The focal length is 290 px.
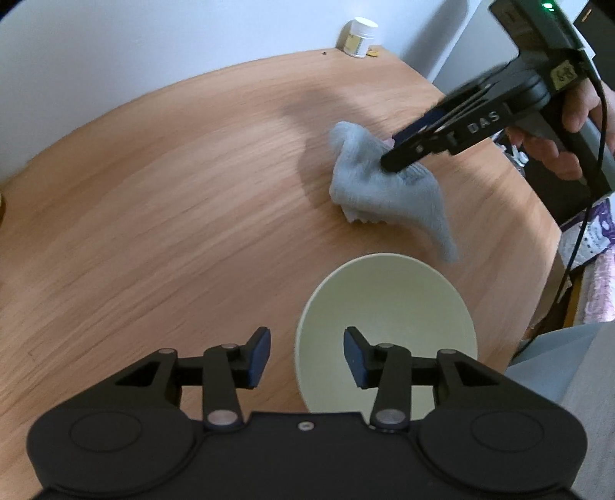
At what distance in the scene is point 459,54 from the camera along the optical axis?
16.48 inches

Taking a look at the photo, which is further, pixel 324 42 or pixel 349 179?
pixel 324 42

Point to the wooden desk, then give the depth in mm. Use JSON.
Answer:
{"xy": [173, 215], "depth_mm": 192}

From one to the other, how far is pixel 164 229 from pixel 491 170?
390mm

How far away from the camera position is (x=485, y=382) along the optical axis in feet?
0.22

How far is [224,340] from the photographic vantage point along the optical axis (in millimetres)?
168

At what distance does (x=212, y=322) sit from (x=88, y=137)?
0.23m

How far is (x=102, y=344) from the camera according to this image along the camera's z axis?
0.479 feet

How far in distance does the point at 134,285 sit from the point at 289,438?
16.3 centimetres

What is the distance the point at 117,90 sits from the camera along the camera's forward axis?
0.679 feet

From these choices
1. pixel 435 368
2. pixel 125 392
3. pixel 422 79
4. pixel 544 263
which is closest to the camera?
pixel 125 392

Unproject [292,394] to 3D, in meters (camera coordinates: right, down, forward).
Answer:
(-0.010, 0.081, 0.164)

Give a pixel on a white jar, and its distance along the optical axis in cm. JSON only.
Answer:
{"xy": [360, 37], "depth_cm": 31.4}

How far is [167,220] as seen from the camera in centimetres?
18.9

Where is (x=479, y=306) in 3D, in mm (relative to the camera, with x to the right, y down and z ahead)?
(154, 37, 221)

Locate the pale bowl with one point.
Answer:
(386, 334)

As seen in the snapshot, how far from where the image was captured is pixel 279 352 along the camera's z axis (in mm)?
173

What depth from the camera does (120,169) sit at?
19.7cm

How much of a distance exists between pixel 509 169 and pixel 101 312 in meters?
0.51

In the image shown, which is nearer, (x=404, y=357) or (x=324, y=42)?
(x=404, y=357)
